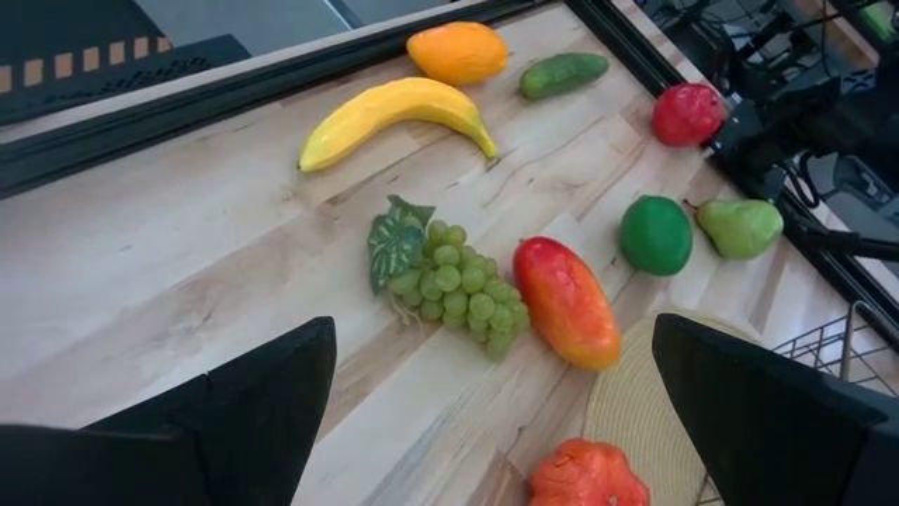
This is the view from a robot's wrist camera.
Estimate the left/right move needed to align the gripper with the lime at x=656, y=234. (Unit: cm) My estimate is 18.7 cm to the right.
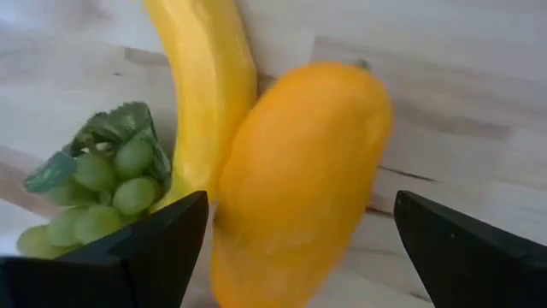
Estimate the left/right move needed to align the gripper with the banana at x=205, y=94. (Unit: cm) My estimate is 4.2 cm to the left.
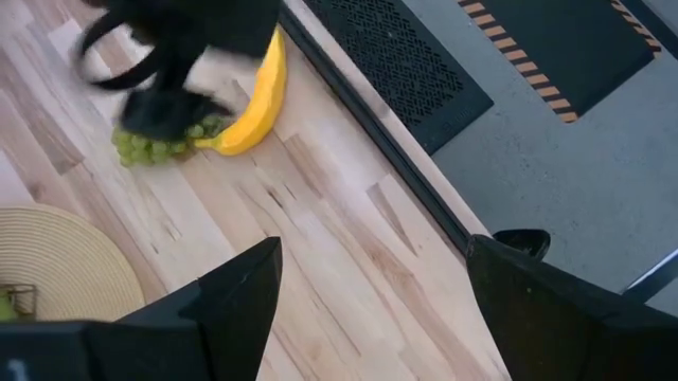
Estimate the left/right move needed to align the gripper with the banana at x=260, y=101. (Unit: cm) My estimate is 11.3 cm to the left.
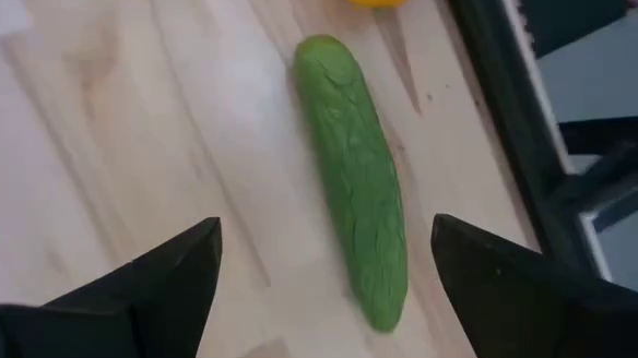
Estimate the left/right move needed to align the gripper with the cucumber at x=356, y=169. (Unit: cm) My estimate is 2.3 cm to the right.
